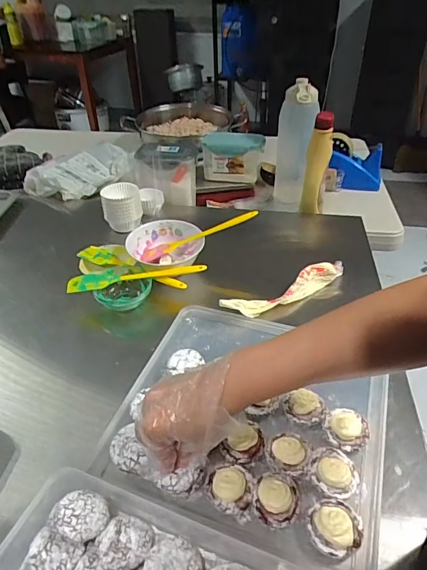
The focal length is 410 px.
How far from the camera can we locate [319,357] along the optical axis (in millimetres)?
346

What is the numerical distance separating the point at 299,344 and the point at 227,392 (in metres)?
0.073

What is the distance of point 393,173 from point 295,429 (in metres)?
2.576

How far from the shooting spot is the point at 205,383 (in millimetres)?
359

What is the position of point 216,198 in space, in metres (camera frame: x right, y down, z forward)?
(0.006, -0.202, 0.972)

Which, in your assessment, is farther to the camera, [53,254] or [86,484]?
[53,254]

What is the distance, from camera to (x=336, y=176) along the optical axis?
3.283 feet

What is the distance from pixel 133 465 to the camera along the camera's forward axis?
1.387 feet

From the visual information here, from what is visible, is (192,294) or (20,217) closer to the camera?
(192,294)

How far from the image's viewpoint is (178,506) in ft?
1.358

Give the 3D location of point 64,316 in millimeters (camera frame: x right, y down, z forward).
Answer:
(-229, 48, 637)

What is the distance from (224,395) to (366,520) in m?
0.184

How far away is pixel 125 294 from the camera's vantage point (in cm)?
66.7

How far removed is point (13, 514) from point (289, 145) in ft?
2.977

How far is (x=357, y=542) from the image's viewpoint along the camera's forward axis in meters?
0.370

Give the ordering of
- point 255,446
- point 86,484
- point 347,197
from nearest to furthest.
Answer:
point 86,484
point 255,446
point 347,197

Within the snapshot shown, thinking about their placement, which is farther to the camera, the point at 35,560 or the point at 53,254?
the point at 53,254

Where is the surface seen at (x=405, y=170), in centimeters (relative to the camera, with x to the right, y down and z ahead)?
(119.7, -71.5, 259.4)

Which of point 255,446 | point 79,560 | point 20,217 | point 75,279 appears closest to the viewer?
point 79,560

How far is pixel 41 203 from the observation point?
958mm

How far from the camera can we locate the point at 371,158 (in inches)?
40.66

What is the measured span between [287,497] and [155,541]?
0.128 m

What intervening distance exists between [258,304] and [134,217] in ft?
1.049
